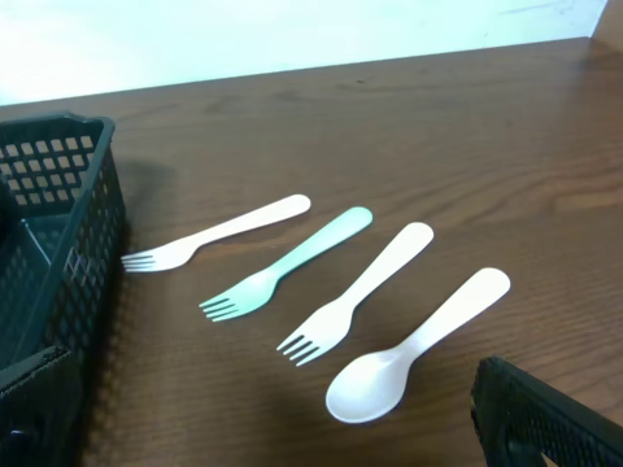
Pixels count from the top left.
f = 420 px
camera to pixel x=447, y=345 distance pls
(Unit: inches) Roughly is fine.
10
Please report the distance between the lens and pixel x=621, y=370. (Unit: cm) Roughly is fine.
25
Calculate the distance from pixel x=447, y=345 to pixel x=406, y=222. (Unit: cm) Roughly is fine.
11
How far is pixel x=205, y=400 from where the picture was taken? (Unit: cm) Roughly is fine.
24
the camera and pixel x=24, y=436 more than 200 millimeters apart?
No.
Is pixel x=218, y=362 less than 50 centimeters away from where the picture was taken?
Yes.
